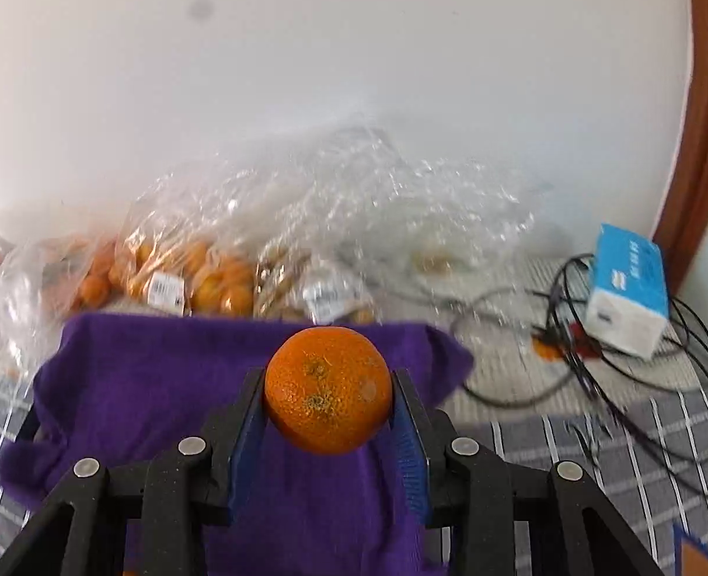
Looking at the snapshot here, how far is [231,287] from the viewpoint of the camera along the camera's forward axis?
0.34 m

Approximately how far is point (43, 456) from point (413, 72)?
491mm

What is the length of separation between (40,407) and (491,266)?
17.51 inches

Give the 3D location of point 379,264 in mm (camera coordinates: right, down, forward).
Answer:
(23, -21, 325)

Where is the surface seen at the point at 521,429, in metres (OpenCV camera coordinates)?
(0.127, 0.105, 0.234)

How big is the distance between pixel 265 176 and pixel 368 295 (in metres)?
0.16

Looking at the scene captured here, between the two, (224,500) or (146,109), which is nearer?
(224,500)

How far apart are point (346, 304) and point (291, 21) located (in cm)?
27.4

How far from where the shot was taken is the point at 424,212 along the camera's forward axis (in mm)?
309

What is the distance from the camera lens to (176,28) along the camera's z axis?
0.27 m

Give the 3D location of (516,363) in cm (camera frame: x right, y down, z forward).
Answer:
(14.3, 6.5, 28.7)

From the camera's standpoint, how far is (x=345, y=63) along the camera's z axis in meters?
0.30

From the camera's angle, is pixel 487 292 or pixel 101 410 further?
pixel 487 292

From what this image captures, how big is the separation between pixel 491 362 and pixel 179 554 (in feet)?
0.94

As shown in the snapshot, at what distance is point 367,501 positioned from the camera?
7.93 inches

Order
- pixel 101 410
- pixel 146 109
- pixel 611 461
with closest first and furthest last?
1. pixel 611 461
2. pixel 101 410
3. pixel 146 109

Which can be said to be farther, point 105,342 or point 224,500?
point 105,342

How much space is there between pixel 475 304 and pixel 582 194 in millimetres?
211

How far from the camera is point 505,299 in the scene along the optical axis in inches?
12.77

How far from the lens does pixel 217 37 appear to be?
27.6 centimetres

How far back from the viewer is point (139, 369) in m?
0.28

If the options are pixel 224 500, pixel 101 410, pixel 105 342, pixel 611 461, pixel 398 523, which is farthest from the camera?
pixel 105 342

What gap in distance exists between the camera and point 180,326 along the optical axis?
0.956 feet
